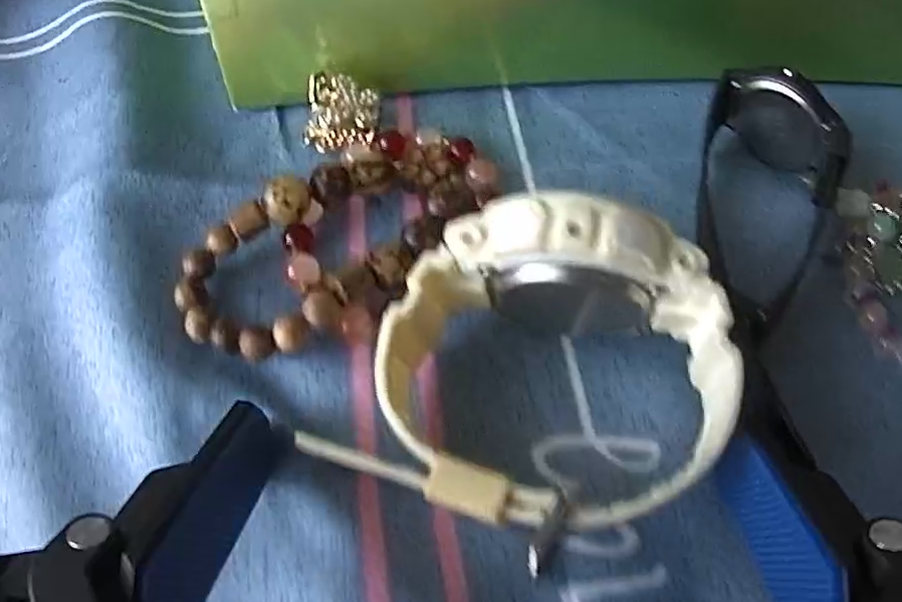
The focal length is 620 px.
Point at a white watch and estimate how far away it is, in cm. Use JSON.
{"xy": [568, 261], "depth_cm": 10.4}
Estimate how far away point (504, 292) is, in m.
0.113
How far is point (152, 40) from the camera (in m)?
0.197
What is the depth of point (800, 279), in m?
0.137
